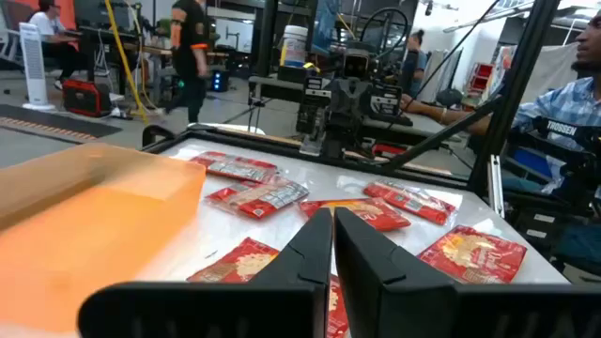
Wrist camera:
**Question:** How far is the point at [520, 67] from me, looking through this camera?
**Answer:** ~64.1 centimetres

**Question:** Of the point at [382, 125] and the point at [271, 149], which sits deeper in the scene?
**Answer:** the point at [382, 125]

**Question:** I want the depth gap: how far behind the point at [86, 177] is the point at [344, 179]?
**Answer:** ~22.9 centimetres

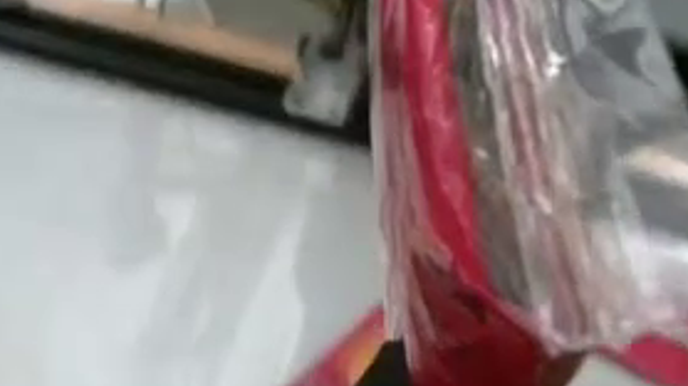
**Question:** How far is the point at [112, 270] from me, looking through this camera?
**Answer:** ~45.2 centimetres

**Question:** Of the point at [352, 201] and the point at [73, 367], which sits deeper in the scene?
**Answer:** the point at [352, 201]

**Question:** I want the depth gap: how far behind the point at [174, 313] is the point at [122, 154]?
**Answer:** ~12.6 centimetres

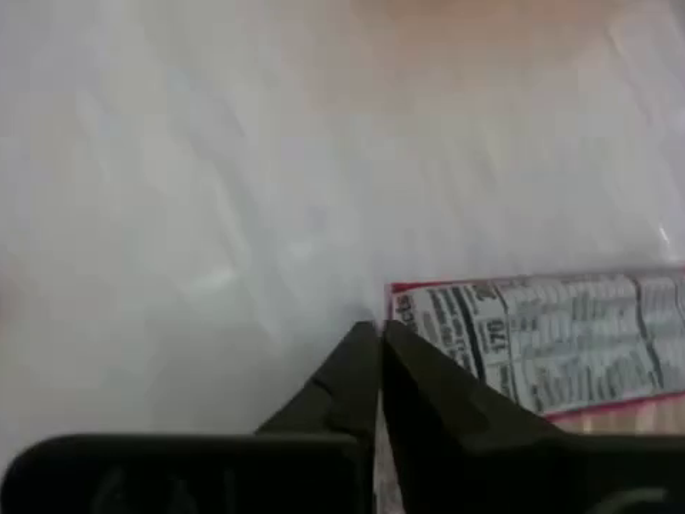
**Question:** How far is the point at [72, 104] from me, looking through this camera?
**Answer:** ~12.8 centimetres

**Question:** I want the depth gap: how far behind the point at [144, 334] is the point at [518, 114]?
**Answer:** ~5.3 centimetres

